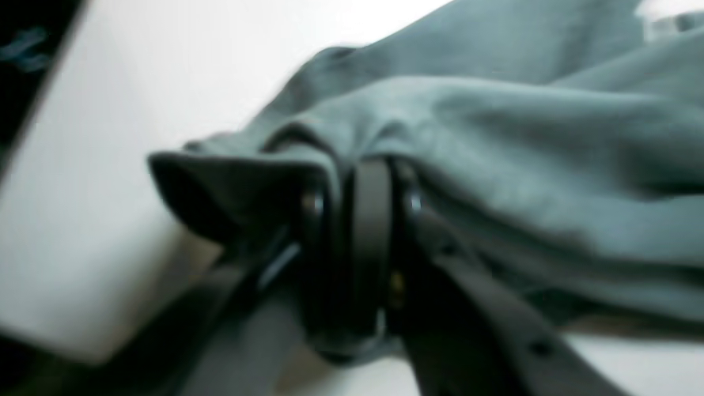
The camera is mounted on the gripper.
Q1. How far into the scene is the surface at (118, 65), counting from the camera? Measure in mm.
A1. Roughly 255 mm

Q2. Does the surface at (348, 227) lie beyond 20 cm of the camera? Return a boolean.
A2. False

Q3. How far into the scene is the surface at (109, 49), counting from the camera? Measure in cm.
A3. Roughly 25.7 cm

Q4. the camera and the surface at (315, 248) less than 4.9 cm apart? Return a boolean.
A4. False

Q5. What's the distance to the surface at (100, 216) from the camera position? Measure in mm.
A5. Roughly 243 mm

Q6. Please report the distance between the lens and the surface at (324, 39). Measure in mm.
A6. Roughly 265 mm

